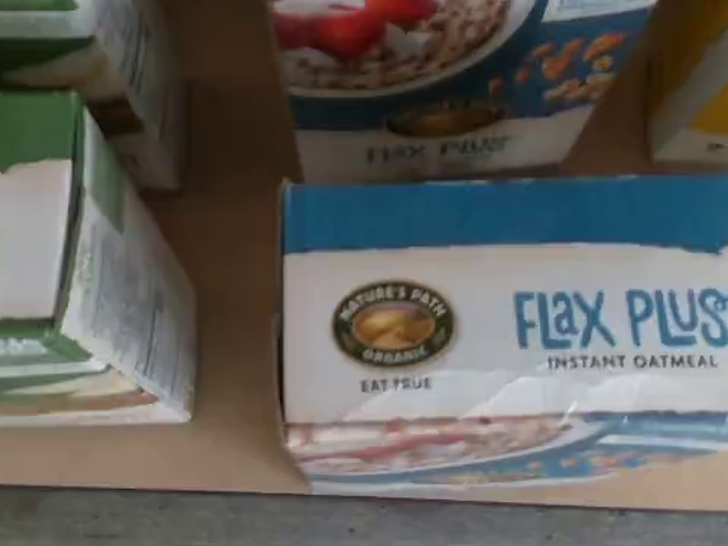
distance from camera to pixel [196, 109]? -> Approximately 45.2 cm.
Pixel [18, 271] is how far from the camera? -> 22.3 cm or so.
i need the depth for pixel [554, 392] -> It's roughly 21.5 cm from the lens.
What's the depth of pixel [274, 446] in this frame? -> The camera is 41.3 cm from pixel [274, 446].
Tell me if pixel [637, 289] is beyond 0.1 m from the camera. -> Yes
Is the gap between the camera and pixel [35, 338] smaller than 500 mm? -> Yes
